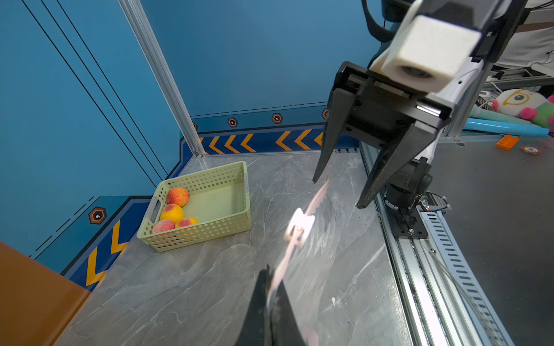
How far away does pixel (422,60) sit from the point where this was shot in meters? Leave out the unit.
0.102
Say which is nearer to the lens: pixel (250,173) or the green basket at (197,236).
green basket at (197,236)
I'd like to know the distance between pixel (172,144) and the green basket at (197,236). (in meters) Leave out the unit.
0.450
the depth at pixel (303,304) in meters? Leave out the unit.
0.391
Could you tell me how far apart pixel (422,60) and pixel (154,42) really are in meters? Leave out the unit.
0.846
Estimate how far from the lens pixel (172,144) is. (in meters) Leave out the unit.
0.813
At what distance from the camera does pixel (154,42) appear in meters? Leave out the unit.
0.684
